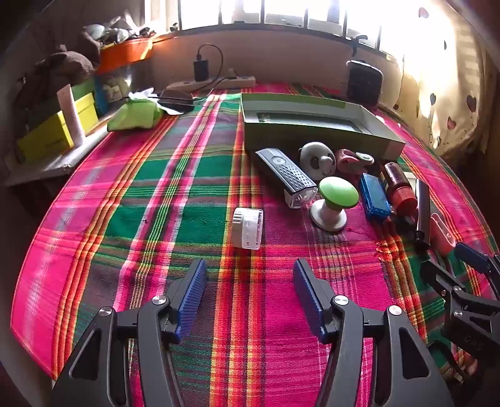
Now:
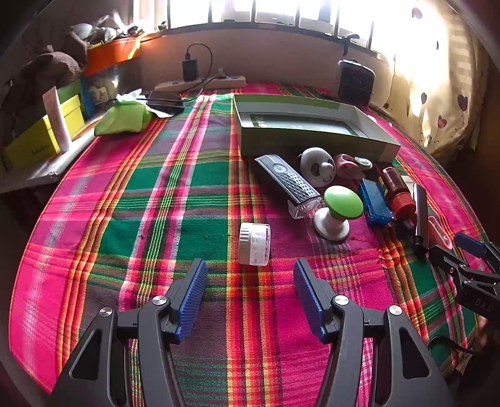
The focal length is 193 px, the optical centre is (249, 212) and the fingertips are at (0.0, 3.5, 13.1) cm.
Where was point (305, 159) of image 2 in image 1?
[305, 152]
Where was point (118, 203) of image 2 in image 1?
[127, 192]
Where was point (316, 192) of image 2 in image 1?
[312, 183]
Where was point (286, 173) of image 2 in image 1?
[284, 165]
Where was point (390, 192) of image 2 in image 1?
[391, 187]
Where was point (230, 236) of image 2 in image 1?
[228, 222]
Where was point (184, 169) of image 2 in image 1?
[190, 162]
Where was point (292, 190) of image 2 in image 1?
[289, 180]
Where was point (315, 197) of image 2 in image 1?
[311, 187]
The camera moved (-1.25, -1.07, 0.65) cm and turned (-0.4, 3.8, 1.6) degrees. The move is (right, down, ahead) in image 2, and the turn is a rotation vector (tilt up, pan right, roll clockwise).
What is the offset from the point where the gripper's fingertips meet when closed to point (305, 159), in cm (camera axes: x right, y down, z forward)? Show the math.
Match in image 1: (305, 152)
Lens distortion: small
Without the rotation = (305, 152) rotated by (0.4, -3.8, -1.6) degrees = (290, 150)
Shift in x = 290 - 305 = -15 px
Pixels from centre = 290 - 249 = 41 px
Depth = (focal length * move right - pixels from centre * move ahead) / shift = (193 * (-1.25) - 41 * 0.65) / (-15) = (-241.25 - 26.65) / (-15) = -267.9 / (-15) = 17.9 cm
Right of the camera: about 5.5 cm
Down from the camera: about -5.3 cm
From the fingertips = (right, down, depth) - fingertips = (5.5, -5.3, 17.9) - (0.0, 3.5, 13.1) = (5.5, -8.8, 4.8) cm
If I closed now, would that point be between the fingertips? no
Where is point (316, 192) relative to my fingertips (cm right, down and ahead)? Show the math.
Match in image 1: (312, 183)
Lens distortion: small
Without the rotation = (312, 183) rotated by (0.4, -3.8, -1.6) degrees = (297, 181)
Shift in x = 297 - 316 = -19 px
Pixels from centre = 297 - 249 = 48 px
Depth = (focal length * move right - pixels from centre * move ahead) / shift = (193 * (-1.25) - 48 * 0.65) / (-19) = (-241.25 - 31.2) / (-19) = -272.45 / (-19) = 14.3 cm
Right of the camera: about 5.2 cm
Down from the camera: about -1.6 cm
From the fingertips = (right, down, depth) - fingertips = (5.2, -1.6, 14.3) - (0.0, 3.5, 13.1) = (5.2, -5.1, 1.2) cm
If I closed now, would that point be between the fingertips? no
